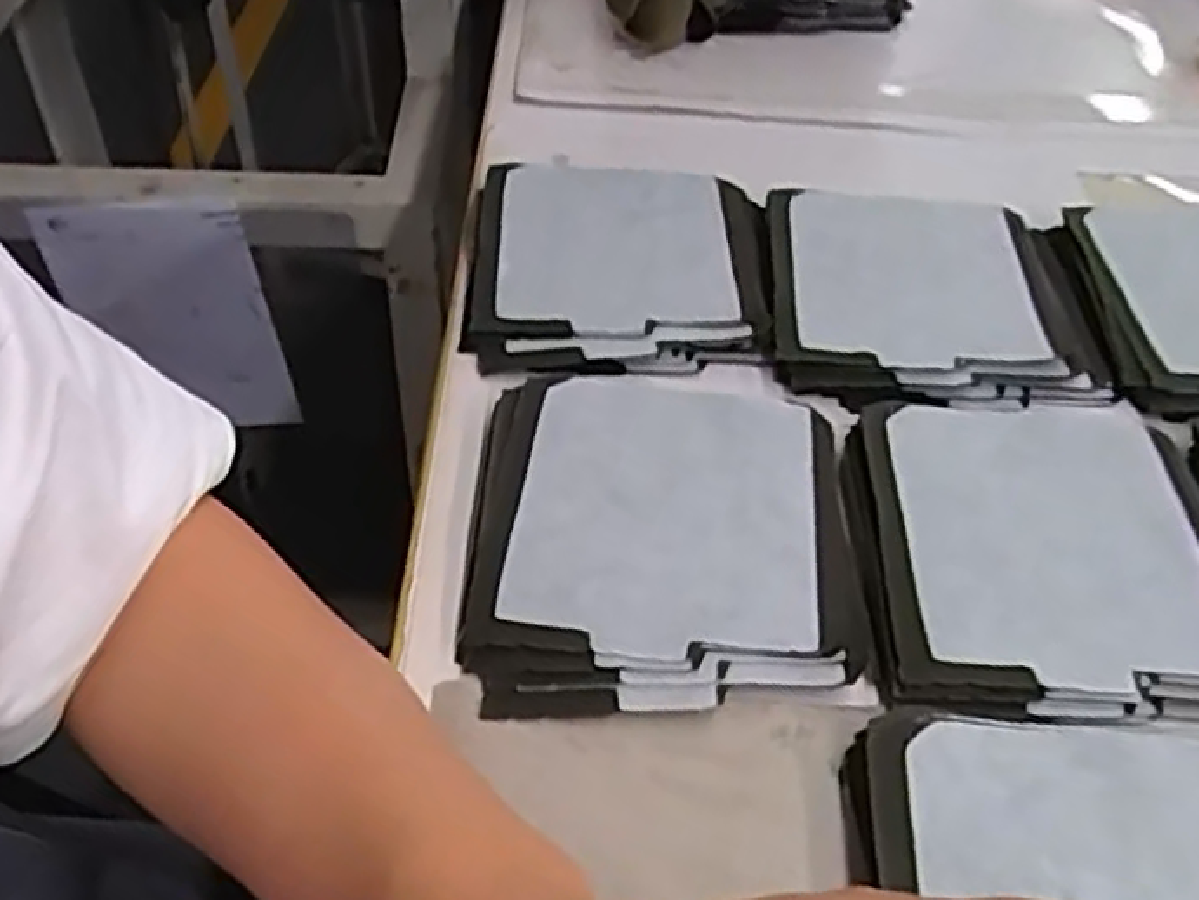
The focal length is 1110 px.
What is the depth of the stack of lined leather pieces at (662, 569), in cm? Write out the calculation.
Edges: (464, 581), (861, 584)
True size ≈ 14.7 cm
Apparent size = √((861 - 464)² + (584 - 581)²) = 397 px
Distance = focal length × true size / apparent size = 1110 × 14.7 / 397 = 41.1 cm
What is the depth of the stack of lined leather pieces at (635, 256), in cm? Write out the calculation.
Edges: (472, 269), (766, 269)
True size ≈ 13.7 cm
Apparent size = 766 - 472 = 294 px
Distance = focal length × true size / apparent size = 1110 × 13.7 / 294 = 51.7 cm
